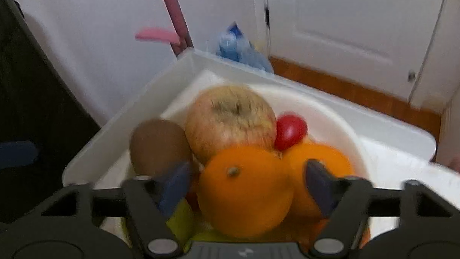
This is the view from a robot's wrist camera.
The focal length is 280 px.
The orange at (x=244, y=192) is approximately 6 centimetres in width.
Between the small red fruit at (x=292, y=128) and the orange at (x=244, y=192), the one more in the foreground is the orange.
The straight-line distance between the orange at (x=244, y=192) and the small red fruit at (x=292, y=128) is 10 centimetres.
